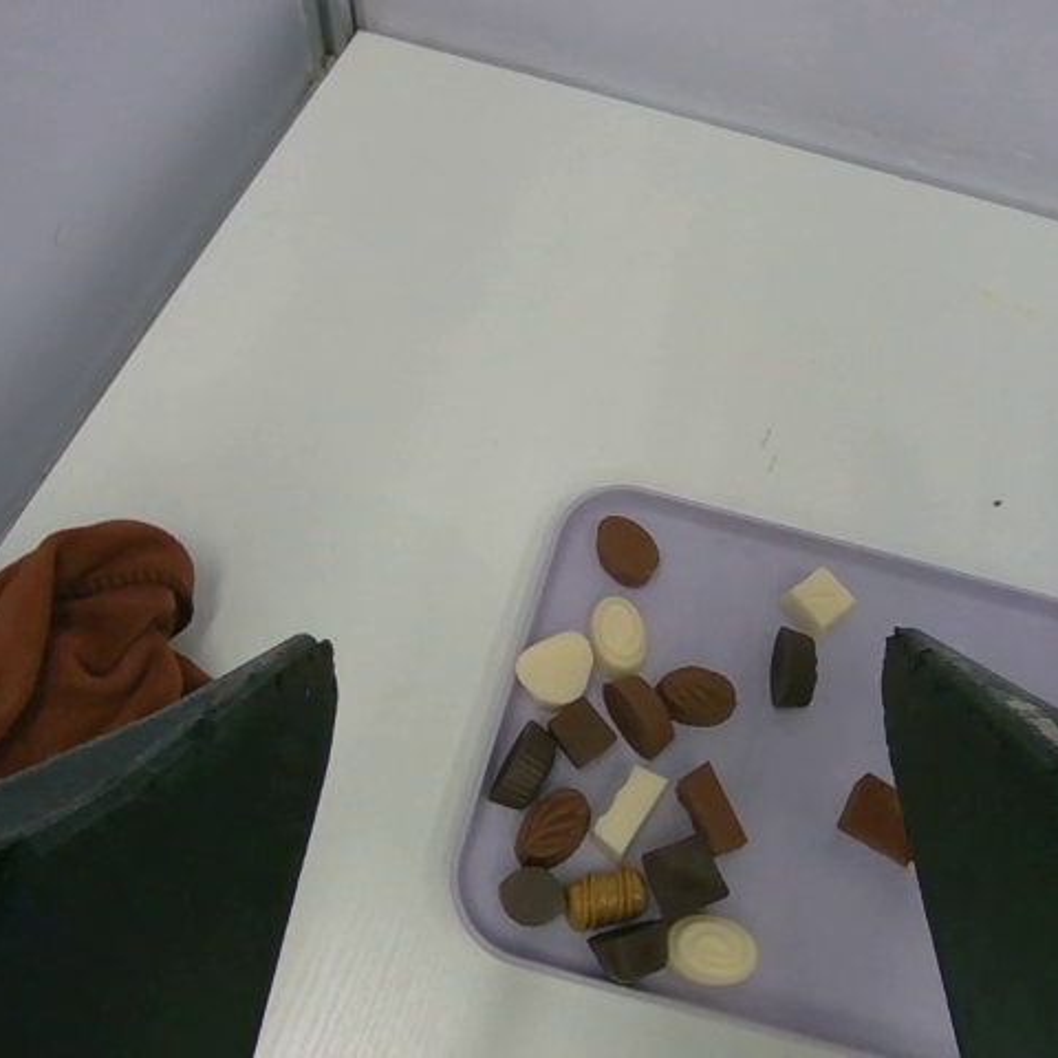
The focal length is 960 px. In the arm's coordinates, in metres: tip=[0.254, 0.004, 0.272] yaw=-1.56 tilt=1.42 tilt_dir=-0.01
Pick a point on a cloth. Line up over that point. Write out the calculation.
Cloth: at (16, 671)
Going straight down, the gripper lands at: (544, 916)
Error right in the image ≈ -0.188 m
Error up in the image ≈ 0.069 m
Image right, in the arm's axes = (cos(yaw), sin(yaw)) = (cos(-1.56), sin(-1.56)) = (0.011, -1.000)
Image up, in the arm's axes = (-sin(yaw), cos(yaw)) = (1.000, 0.011)
Move = error right × image right + error up × image up = -0.188 × (0.011, -1.000) + 0.069 × (1.000, 0.011) = (0.067, 0.189) m
Goal = tip + move = (0.254, 0.004) + (0.067, 0.189) = (0.321, 0.193) m
Length of the move = √(0.067² + 0.189²) = 0.201 m
Already lined up (within 0.02 m)? 0.201 ≥ 0.02, so no
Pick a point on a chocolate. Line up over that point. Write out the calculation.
Chocolate: at (697, 792)
Going straight down, the gripper lands at: (544, 916)
Error right in the image ≈ 0.061 m
Error up in the image ≈ 0.047 m
Image right, in the arm's axes = (cos(yaw), sin(yaw)) = (cos(-1.56), sin(-1.56)) = (0.011, -1.000)
Image up, in the arm's axes = (-sin(yaw), cos(yaw)) = (1.000, 0.011)
Move = error right × image right + error up × image up = 0.061 × (0.011, -1.000) + 0.047 × (1.000, 0.011) = (0.048, -0.060) m
Goal = tip + move = (0.254, 0.004) + (0.048, -0.060) = (0.302, -0.056) m
Length of the move = √(0.048² + (-0.060)²) = 0.077 m
Already lined up (within 0.02 m)? 0.077 ≥ 0.02, so no
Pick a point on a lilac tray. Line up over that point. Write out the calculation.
Lilac tray: at (840, 990)
Going straight down, the gripper lands at: (544, 916)
Error right in the image ≈ 0.118 m
Error up in the image ≈ -0.025 m
Image right, in the arm's axes = (cos(yaw), sin(yaw)) = (cos(-1.56), sin(-1.56)) = (0.011, -1.000)
Image up, in the arm's axes = (-sin(yaw), cos(yaw)) = (1.000, 0.011)
Move = error right × image right + error up × image up = 0.118 × (0.011, -1.000) + (-0.025) × (1.000, 0.011) = (-0.024, -0.118) m
Goal = tip + move = (0.254, 0.004) + (-0.024, -0.118) = (0.230, -0.114) m
Length of the move = √((-0.024)² + (-0.118)²) = 0.120 m
Already lined up (within 0.02 m)? 0.120 ≥ 0.02, so no
